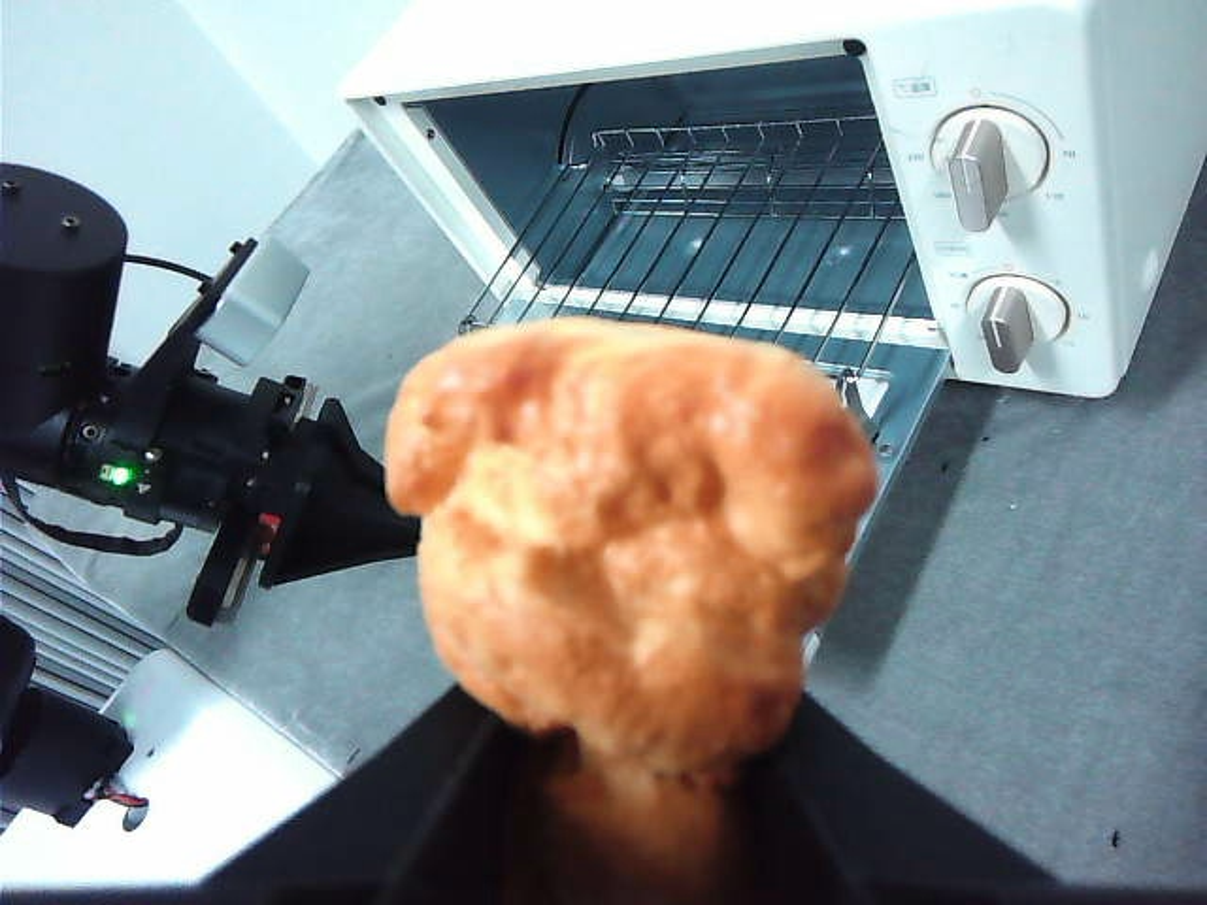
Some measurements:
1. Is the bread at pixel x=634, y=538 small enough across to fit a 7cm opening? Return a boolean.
true
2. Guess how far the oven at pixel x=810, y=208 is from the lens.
51.6cm
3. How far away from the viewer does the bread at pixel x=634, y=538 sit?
7.9cm
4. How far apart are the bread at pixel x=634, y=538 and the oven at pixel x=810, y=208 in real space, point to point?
47.7cm
